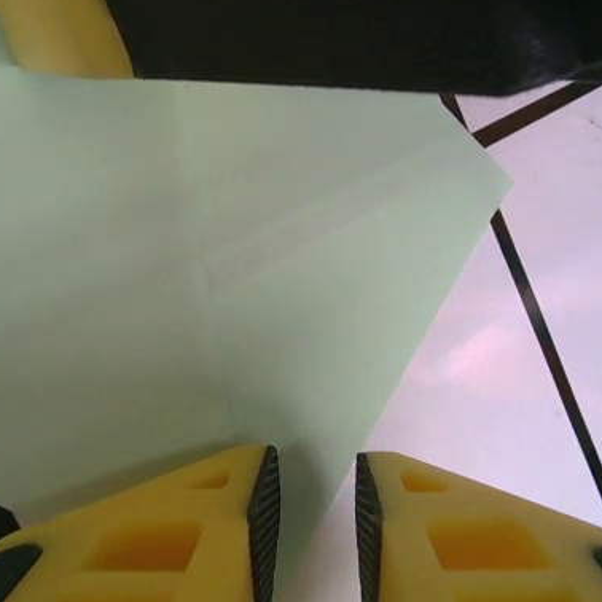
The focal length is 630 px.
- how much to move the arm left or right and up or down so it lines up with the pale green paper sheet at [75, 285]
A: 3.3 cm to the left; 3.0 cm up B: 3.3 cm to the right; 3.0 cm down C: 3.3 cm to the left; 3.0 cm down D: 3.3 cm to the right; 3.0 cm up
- A
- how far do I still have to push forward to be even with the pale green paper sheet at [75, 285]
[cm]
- 0.6 cm.
